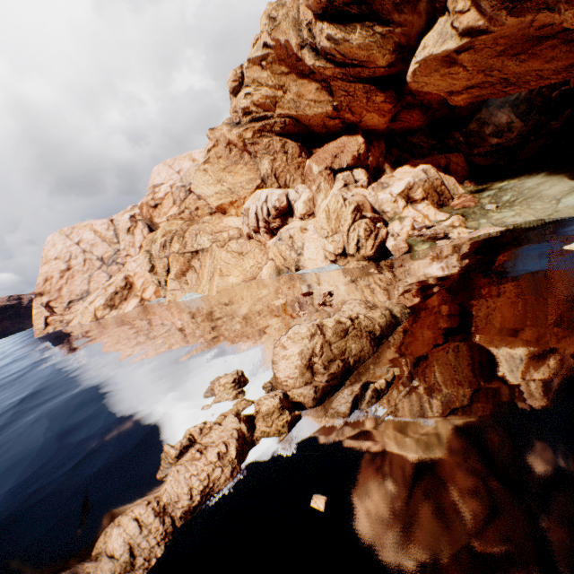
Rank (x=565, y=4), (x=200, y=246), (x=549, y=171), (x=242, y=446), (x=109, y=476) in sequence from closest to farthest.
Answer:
(x=242, y=446) < (x=109, y=476) < (x=565, y=4) < (x=549, y=171) < (x=200, y=246)

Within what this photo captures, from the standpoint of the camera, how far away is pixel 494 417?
836 centimetres

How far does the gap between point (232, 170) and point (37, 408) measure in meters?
46.6

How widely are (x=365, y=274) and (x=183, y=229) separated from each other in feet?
144

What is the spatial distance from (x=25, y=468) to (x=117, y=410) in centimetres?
438

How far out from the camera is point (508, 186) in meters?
34.1

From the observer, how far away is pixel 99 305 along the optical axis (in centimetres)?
6600

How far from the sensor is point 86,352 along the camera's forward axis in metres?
35.8

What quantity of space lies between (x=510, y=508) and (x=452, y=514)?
1174 millimetres

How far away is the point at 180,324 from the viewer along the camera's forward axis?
33844 millimetres

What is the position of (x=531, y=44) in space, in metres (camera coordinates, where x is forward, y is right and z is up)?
(24.61, 20.96, 20.80)

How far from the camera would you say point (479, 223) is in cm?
3106

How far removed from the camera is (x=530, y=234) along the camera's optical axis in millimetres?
23328

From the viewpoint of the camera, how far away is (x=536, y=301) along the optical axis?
13.5 metres

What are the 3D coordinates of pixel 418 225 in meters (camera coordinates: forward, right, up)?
(32.94, 15.08, 7.05)

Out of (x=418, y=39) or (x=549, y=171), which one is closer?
(x=418, y=39)

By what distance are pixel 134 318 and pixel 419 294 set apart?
47438mm

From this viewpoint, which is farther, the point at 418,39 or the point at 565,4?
the point at 418,39

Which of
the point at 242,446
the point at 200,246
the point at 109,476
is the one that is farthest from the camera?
the point at 200,246

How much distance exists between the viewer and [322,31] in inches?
1145

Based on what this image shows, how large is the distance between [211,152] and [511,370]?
58.6 metres

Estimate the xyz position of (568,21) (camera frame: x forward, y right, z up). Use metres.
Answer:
(20.19, 19.78, 18.64)

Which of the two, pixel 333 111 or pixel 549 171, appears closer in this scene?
pixel 549 171
